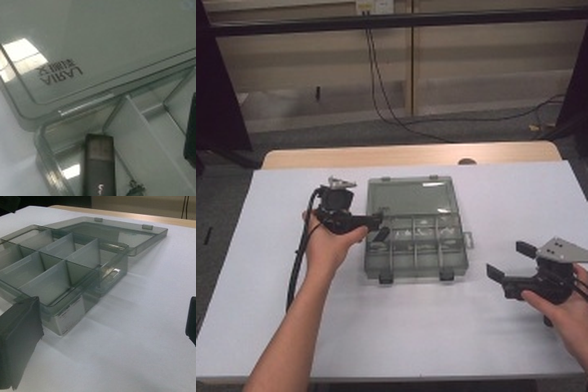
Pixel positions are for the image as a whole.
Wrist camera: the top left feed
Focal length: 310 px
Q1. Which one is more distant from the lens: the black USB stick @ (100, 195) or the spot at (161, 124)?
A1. I think the spot at (161, 124).

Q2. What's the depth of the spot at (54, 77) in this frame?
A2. About 19.7 cm.

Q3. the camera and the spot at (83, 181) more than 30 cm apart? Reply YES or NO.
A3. NO

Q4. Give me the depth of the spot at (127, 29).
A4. Its depth is about 24.5 cm.

